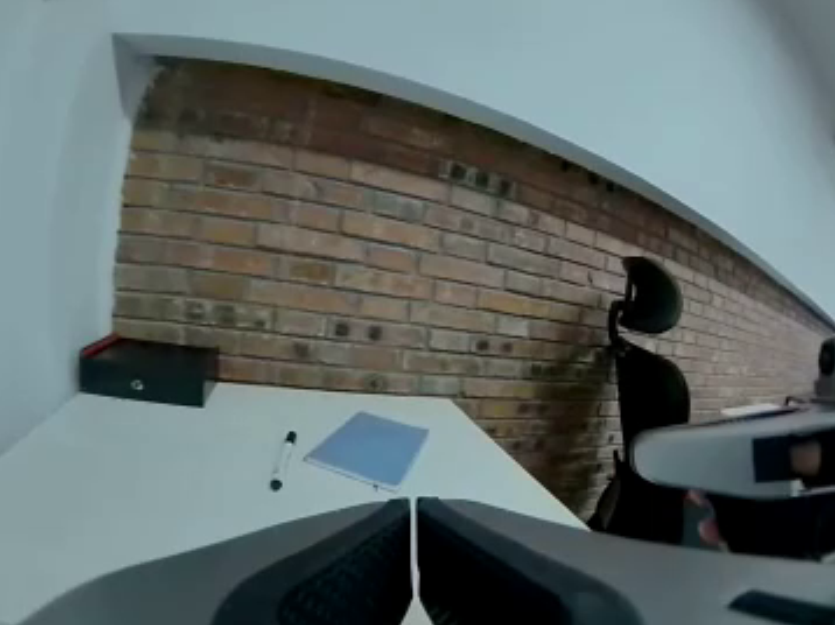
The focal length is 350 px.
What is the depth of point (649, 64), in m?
0.74
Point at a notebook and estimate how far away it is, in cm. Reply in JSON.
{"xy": [372, 448], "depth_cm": 57.6}
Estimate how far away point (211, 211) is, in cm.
66.0
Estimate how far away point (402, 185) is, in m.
0.77
